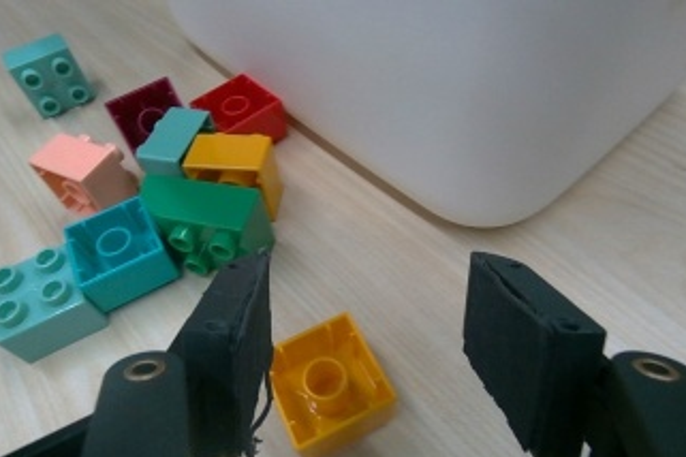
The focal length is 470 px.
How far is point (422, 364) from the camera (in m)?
0.158
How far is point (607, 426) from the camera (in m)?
0.066
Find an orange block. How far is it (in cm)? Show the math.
Location: (334, 391)
Opposite edges: (281, 410), (377, 363)
Apparent size = √((377 − 281)² + (410 − 363)²) = 107 px
True size ≈ 3.1 cm
Distance from the camera = focal length × true size ÷ apparent size = 470 × 3.1 ÷ 107 = 13.6 cm
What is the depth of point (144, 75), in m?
0.273
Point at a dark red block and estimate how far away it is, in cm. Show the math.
Location: (137, 107)
Opposite edges: (120, 127), (175, 96)
Apparent size = √((175 − 120)² + (127 − 96)²) = 63 px
True size ≈ 3.0 cm
Distance from the camera = focal length × true size ÷ apparent size = 470 × 3.0 ÷ 63 = 22.4 cm
